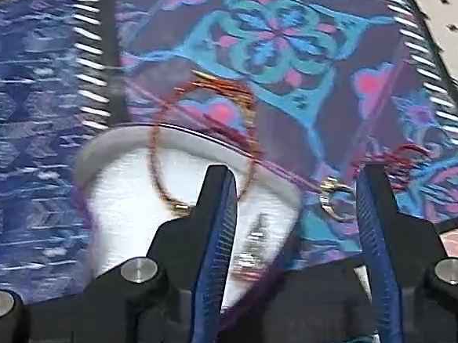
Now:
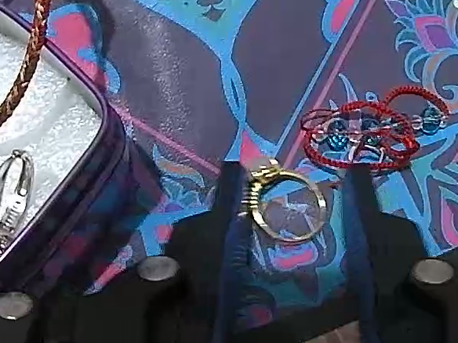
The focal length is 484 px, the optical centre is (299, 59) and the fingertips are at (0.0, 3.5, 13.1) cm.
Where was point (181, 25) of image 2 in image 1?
[285, 111]
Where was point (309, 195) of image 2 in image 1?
[356, 198]
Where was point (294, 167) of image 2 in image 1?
[348, 184]
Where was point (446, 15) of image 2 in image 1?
[427, 105]
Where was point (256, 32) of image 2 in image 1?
[326, 115]
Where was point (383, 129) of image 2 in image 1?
[394, 166]
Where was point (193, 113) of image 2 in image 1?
[296, 156]
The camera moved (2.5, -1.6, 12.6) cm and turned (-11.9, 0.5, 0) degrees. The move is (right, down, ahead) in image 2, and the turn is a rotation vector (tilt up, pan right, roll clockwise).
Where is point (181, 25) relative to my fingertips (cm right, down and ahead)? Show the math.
Same point in image 1: (285, 111)
Lens distortion: small
With the camera's turn undone = (285, 111) rotated by (11.9, -0.5, 0) degrees = (281, 10)
Parallax in x = 281 - 181 = 100 px
Pixels from centre = 281 - 299 = -18 px
Depth = (focal length × move right - pixels from centre × move ahead) / parallax = (484 × 2.5 - (-18) × 12.6) / 100 = (1210 - (-226.8)) / 100 = 1436.8 / 100 = 14.4 cm
Right of the camera = (x - centre x) × depth / focal length = (181 - 299) × 14.4 / 484 = -3.5 cm
Down from the camera = (y - centre y) × depth / focal length = (25 - 59) × 14.4 / 484 = -1.0 cm
From the fingertips = (right, down, depth) - fingertips = (-3.5, -1.0, 14.4) - (0.0, 3.5, 13.1) = (-3.5, -4.5, 1.3) cm
Would closing now pinch that exact spot? no
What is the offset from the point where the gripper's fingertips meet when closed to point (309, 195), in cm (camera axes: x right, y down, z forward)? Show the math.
Same point in image 1: (356, 198)
Lens distortion: small
With the camera's turn undone = (356, 198) rotated by (11.9, -0.5, 0) degrees = (350, 94)
Parallax in y = 94 - 195 = -101 px
Pixels from centre = 94 - 59 = 35 px
Depth = (focal length × move down - pixels from centre × move ahead) / parallax = (484 × (-1.6) - 35 × 12.6) / (-101) = (-774.4 - 441) / (-101) = -1215.4 / (-101) = 12.0 cm
Right of the camera = (x - centre x) × depth / focal length = (309 - 299) × 12.0 / 484 = 0.2 cm
Down from the camera = (y - centre y) × depth / focal length = (195 - 59) × 12.0 / 484 = 3.4 cm
From the fingertips = (right, down, depth) - fingertips = (0.2, 3.4, 12.0) - (0.0, 3.5, 13.1) = (0.2, -0.1, -1.1) cm
Would closing now pinch that exact spot? yes
